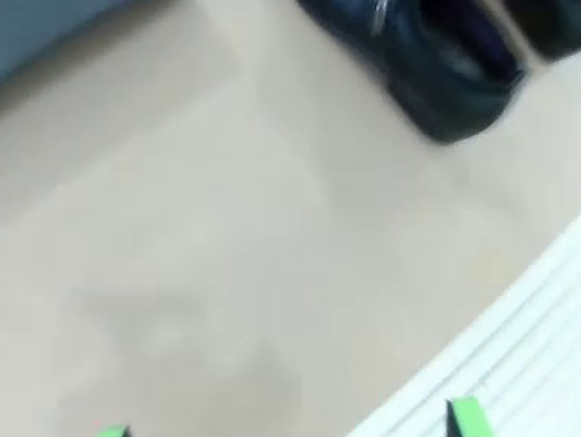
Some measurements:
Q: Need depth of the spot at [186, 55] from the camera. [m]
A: 0.410 meters.
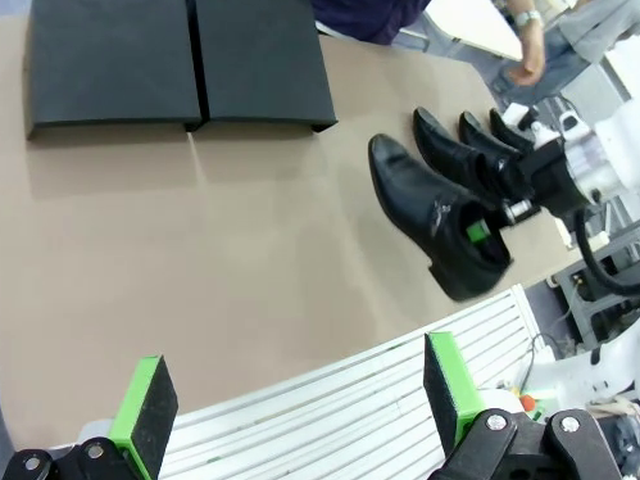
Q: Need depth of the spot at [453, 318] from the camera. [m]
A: 0.951 meters.
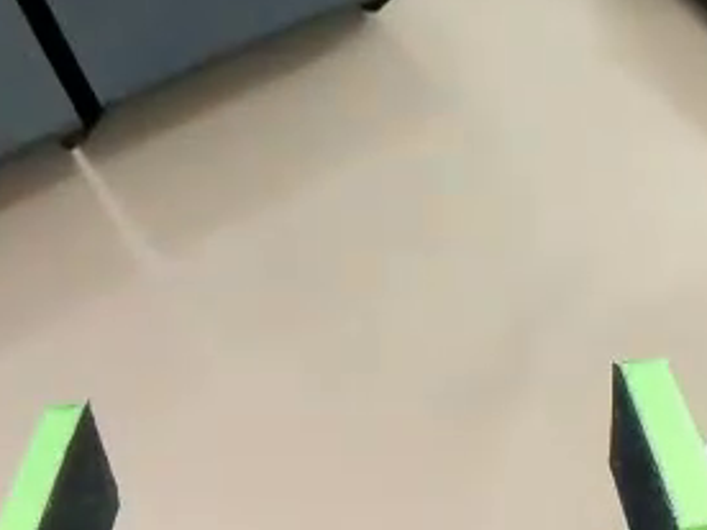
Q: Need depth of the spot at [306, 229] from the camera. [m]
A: 0.526 meters.
